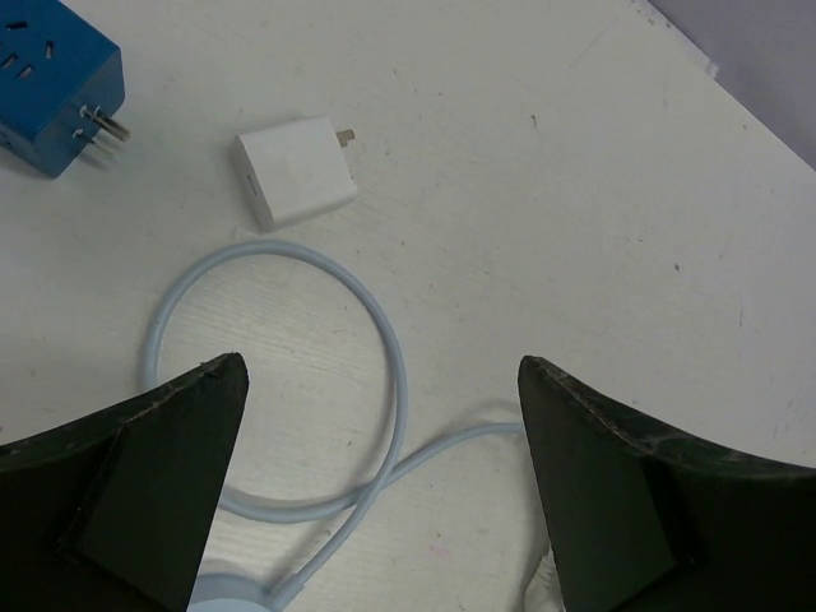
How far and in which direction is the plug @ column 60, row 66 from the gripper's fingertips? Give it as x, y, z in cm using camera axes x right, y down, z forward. [-13.9, -12.1, 6.2]
